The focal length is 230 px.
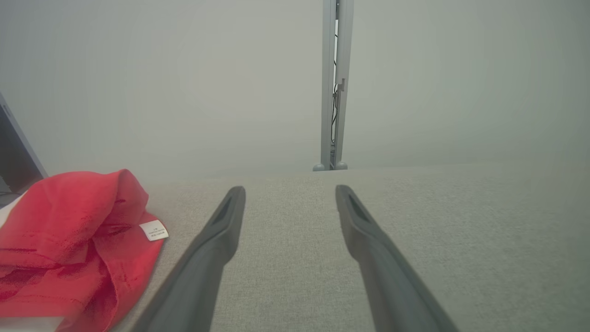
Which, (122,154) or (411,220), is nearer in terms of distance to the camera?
(411,220)

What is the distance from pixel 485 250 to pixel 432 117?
54.7 centimetres

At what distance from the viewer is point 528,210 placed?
0.318 metres

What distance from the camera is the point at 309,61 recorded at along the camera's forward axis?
1.975ft

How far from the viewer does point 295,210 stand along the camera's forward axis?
1.112ft

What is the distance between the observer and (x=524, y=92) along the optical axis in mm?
643

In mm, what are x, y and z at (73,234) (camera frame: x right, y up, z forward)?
(-198, -51, 193)

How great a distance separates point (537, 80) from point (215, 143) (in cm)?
98.6

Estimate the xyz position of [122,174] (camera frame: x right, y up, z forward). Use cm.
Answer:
(-18.6, 0.4, 23.9)

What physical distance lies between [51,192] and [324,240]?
299 mm

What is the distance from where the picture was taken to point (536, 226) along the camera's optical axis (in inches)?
11.31

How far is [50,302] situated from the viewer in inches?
6.83

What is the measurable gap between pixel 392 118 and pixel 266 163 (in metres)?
0.420

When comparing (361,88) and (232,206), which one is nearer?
(232,206)

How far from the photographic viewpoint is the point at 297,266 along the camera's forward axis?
0.253m

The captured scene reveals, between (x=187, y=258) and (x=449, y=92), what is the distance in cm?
80.6

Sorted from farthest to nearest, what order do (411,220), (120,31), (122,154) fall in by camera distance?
1. (122,154)
2. (120,31)
3. (411,220)

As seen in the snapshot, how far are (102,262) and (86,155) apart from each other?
2.349 ft

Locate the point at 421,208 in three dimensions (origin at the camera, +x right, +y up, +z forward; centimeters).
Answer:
(18.4, -4.5, 32.8)

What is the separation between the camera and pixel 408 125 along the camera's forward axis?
70.0 cm

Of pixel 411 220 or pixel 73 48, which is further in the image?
pixel 73 48

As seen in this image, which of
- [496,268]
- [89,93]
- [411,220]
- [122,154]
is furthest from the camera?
[122,154]

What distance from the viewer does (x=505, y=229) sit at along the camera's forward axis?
28.3cm
